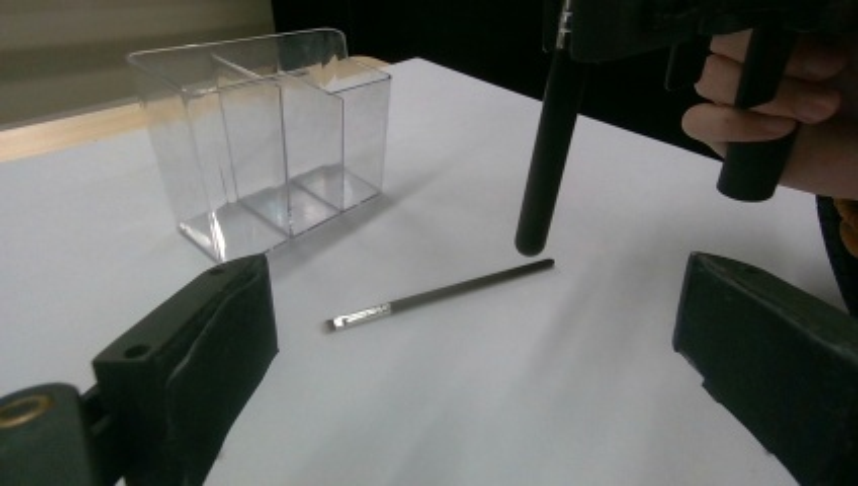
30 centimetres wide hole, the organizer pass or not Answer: Yes
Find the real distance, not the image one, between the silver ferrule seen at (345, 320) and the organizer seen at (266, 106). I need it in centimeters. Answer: 11.2 centimetres
